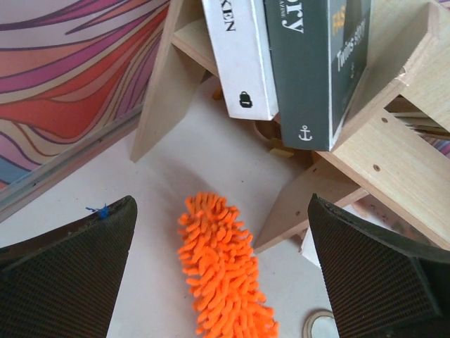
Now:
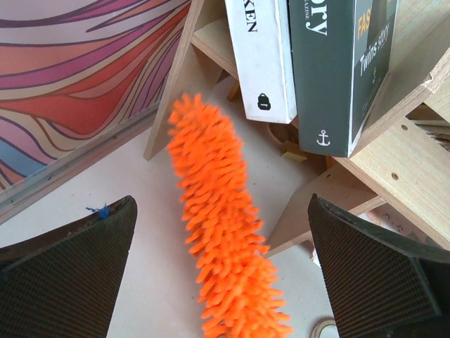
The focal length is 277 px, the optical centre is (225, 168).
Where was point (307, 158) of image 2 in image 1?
[294, 154]
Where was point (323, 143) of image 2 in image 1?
[305, 138]
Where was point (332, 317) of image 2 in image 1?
[324, 310]
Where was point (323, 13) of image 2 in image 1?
[298, 11]
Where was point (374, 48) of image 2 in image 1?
[351, 44]
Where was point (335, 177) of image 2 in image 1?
[320, 171]
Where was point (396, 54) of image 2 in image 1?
[373, 49]
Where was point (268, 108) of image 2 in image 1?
[249, 105]
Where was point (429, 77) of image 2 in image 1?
[403, 71]
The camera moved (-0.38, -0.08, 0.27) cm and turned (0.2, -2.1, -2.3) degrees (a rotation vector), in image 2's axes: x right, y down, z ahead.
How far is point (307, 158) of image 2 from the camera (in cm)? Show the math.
In image 1: (294, 154)
Lens distortion: small
With the camera's turn undone = (294, 154) rotated by (-0.2, 2.1, 2.3) degrees = (305, 158)
Disparity in x = 305 - 307 = -2 px, too small to triangulate
Depth by eye ≈ 61.5 cm
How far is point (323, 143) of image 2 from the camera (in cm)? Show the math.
In image 1: (305, 138)
Lens distortion: small
With the camera's turn undone = (305, 138) rotated by (-0.2, 2.1, 2.3) degrees = (317, 142)
Disparity in x = 317 - 323 = -6 px, too small to triangulate
Depth by eye ≈ 22.0 cm
